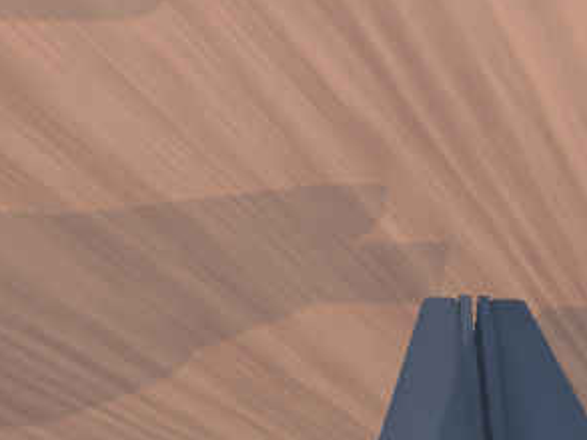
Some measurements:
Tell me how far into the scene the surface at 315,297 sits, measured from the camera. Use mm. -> The camera is 179 mm from the surface at 315,297.
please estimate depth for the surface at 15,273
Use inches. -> About 7.2 in from the camera.
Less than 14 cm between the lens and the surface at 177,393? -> no
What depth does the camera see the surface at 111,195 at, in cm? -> I'd say 15.6 cm.
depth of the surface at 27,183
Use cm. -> Somewhere near 15.6 cm.
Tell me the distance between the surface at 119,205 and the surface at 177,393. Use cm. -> Estimated: 8.9 cm.
